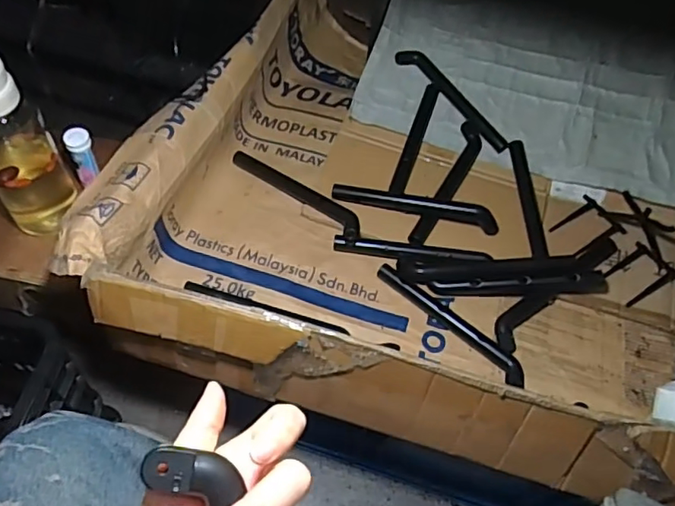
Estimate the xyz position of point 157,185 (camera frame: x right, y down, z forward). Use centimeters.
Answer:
(-22.5, -8.4, 71.2)

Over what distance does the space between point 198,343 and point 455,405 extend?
29.4cm

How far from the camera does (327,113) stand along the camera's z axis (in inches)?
37.58

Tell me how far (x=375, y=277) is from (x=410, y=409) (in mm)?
209

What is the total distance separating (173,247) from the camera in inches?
30.94

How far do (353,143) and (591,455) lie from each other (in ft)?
1.801

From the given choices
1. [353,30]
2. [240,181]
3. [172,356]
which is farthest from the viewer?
[353,30]

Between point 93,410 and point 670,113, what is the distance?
0.953 m

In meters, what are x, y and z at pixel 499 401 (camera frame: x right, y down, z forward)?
(0.173, 0.159, 0.609)

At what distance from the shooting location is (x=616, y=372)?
74.6 cm

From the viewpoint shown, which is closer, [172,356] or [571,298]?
[172,356]

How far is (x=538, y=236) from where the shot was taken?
83.8 centimetres

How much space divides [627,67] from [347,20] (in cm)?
51.4

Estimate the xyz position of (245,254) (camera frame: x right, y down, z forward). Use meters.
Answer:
(-0.130, 0.003, 0.806)

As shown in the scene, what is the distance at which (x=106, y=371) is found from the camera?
90.0 centimetres

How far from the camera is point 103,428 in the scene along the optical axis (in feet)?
1.543

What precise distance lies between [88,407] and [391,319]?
43.5 centimetres

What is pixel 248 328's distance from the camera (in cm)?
61.3

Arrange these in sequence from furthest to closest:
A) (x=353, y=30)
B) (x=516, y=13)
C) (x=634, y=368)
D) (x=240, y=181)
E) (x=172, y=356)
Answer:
(x=353, y=30)
(x=516, y=13)
(x=240, y=181)
(x=634, y=368)
(x=172, y=356)

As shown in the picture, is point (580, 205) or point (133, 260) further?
point (580, 205)

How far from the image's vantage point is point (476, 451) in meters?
0.661

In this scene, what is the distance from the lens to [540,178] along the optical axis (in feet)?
2.939

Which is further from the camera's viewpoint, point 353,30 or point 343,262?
point 353,30
